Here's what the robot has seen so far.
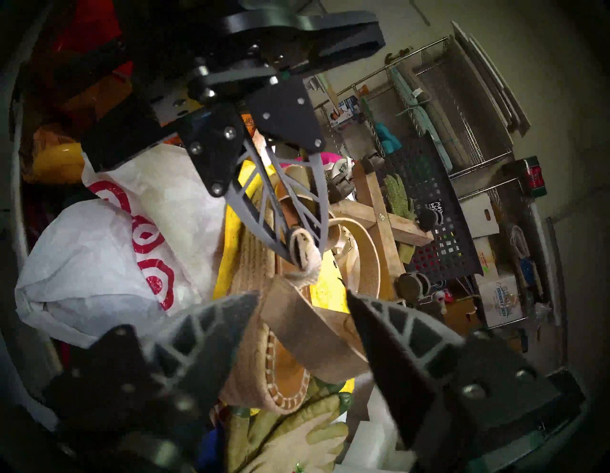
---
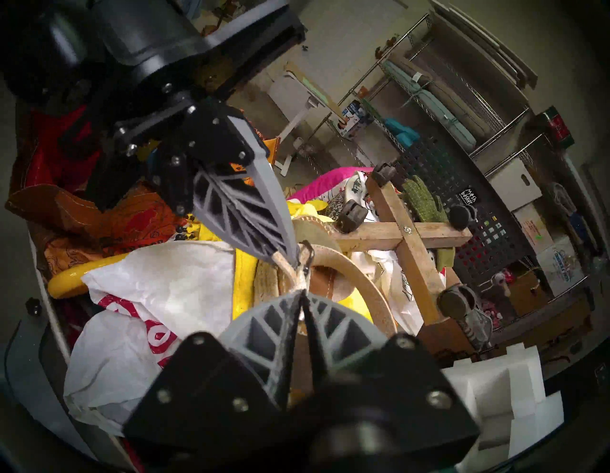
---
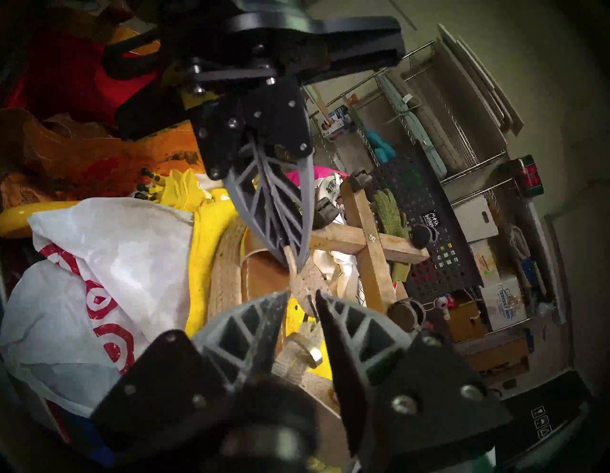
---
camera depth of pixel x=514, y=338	71.8 inches.
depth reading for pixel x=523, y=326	70.1 inches.
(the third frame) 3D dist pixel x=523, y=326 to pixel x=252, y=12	114.3 inches.
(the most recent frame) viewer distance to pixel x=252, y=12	2.8 inches.
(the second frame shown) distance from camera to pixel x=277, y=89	116.7 inches.
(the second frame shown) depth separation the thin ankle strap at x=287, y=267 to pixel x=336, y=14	91.7 inches.
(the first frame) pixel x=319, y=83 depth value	71.1 inches.
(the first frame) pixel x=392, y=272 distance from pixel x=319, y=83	75.0 inches.
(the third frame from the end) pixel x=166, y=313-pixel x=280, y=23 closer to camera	Pixel x=280, y=23.
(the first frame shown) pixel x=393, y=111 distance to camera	86.3 inches.
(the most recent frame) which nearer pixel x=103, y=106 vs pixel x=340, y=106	Pixel x=103, y=106.
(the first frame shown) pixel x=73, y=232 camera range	5.8 inches.
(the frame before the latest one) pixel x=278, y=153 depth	95.4 inches.
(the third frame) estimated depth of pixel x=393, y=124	84.2 inches.
